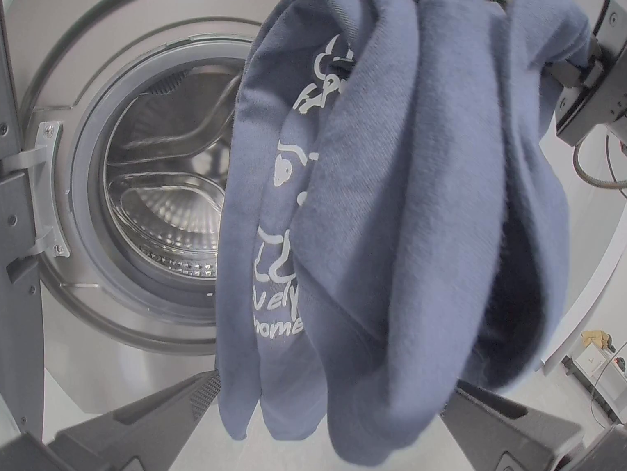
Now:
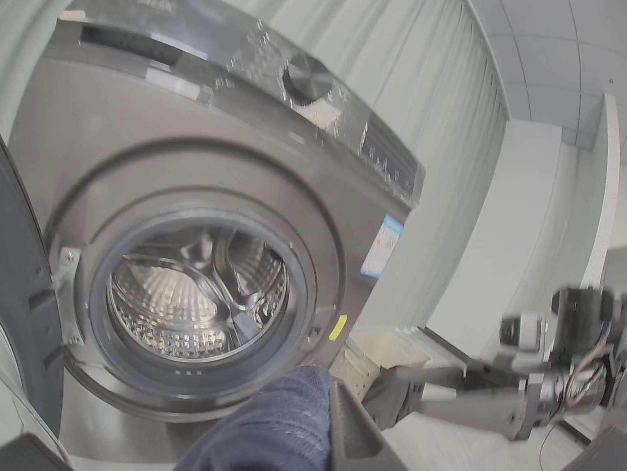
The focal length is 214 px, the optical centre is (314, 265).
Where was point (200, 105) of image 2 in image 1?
out of view
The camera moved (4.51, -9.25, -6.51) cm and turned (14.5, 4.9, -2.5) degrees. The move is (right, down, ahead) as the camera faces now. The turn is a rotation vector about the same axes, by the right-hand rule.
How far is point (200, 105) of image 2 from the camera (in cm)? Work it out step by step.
In image 1: out of view, so can't triangulate
Estimated depth ≈ 16.4 cm
